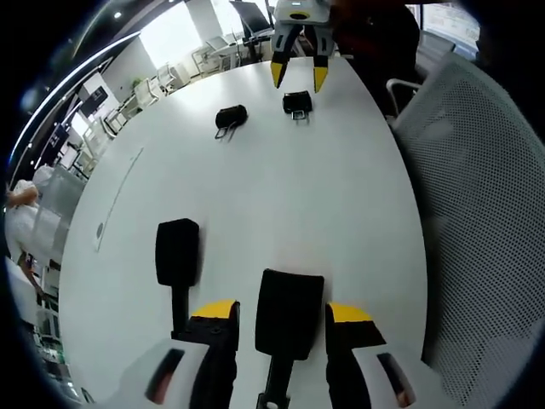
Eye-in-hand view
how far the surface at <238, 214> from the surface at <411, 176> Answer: 23.7 centimetres
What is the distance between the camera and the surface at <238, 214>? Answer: Its depth is about 19.9 centimetres.
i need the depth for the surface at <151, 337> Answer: Around 14.7 centimetres.
